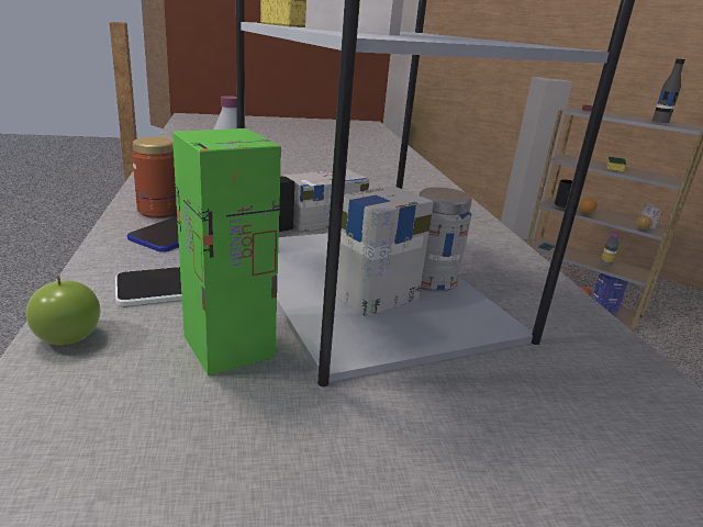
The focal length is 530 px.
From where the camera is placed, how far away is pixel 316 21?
0.496 m

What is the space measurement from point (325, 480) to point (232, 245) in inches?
7.63

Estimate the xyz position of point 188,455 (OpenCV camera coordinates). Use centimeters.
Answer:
(-12.0, 14.1, 38.4)

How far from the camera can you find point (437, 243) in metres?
0.607

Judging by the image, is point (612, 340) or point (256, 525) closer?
point (256, 525)

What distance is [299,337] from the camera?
0.527 m

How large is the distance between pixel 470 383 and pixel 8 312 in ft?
6.941

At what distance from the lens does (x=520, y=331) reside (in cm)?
57.3

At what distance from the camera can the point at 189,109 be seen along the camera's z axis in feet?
5.283

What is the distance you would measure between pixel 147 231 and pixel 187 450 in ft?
1.397

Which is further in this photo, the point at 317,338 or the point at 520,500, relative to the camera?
the point at 317,338

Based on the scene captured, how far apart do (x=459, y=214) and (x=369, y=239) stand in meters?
0.124

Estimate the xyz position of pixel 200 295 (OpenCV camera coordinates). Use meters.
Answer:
(-0.128, 0.028, 0.446)

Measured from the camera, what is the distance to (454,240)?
608 millimetres

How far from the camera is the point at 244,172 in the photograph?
1.346 feet

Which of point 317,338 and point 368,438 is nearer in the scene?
point 368,438

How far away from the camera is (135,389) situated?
444 mm
